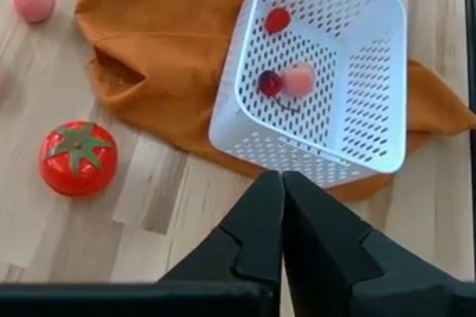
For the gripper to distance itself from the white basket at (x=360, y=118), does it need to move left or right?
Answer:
Left.
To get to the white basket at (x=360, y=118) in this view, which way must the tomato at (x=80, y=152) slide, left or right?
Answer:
Right.
